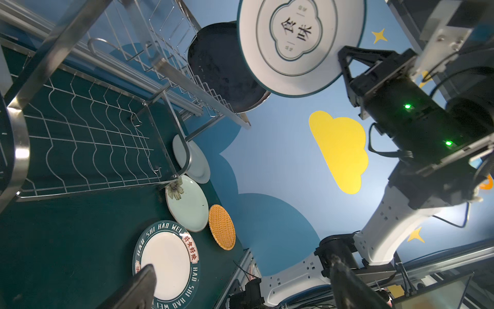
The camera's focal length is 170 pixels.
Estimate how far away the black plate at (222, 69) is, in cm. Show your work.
Actual span ≈ 19.3 cm
Edges: (204, 27), (245, 111)
Apparent span = √((245 − 204)² + (111 − 27)²) = 93 px
Depth = focal length × actual span / apparent span = 170 × 19.3 / 93 = 35.3 cm
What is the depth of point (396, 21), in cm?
62.5
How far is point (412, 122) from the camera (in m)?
0.214
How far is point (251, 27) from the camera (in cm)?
26.2
